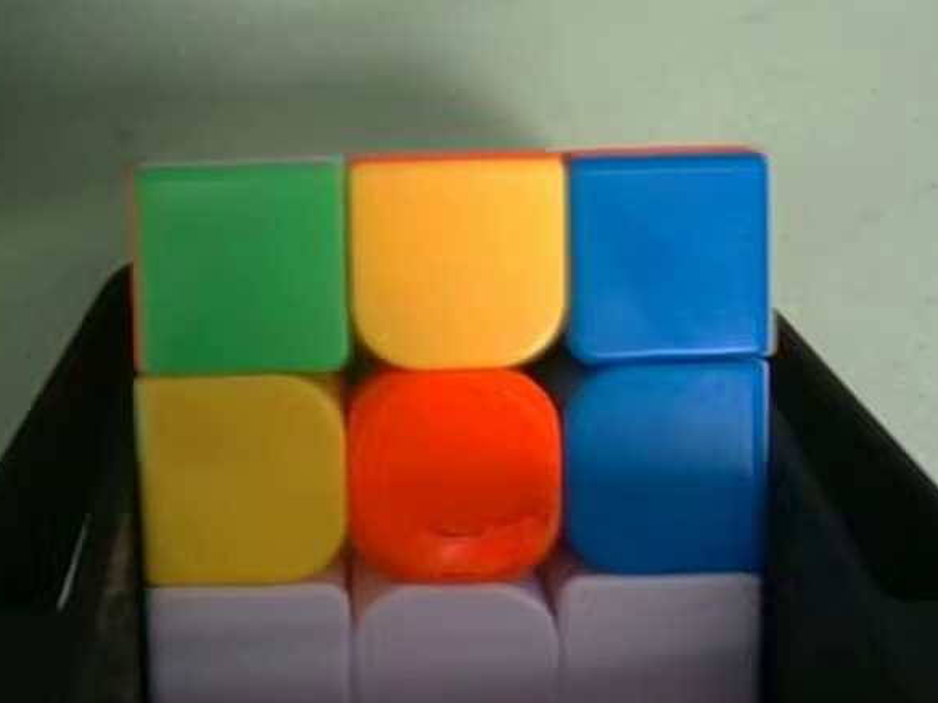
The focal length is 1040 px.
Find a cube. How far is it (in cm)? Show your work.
Location: (452, 449)
Opposite edges: (348, 476), (562, 476)
Apparent size = 562 - 348 = 214 px
True size ≈ 1.8 cm
Depth = focal length * true size / apparent size = 1040 * 1.8 / 214 = 8.7 cm
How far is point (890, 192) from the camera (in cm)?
14.8
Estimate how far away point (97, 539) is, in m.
0.079
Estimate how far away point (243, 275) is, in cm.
8.6
